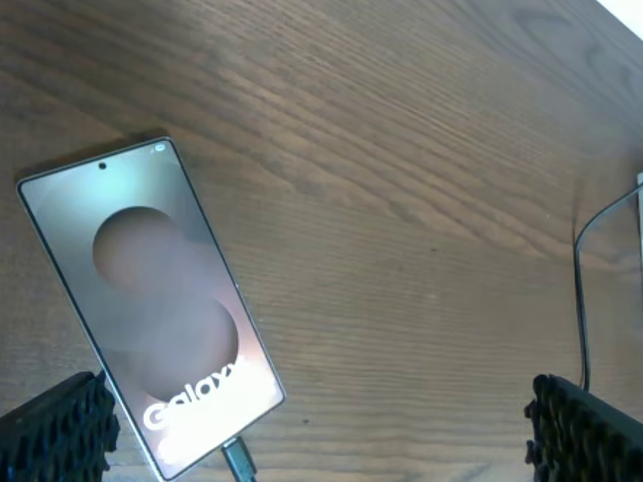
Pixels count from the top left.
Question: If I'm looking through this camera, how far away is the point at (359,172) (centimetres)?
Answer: 33.8

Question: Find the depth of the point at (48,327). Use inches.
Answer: 8.8

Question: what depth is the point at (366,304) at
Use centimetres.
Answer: 32.8

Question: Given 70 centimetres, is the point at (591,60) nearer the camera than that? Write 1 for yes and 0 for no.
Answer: 1

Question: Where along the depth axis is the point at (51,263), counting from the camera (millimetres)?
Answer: 227

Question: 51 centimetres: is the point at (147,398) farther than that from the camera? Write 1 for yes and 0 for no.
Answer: 0

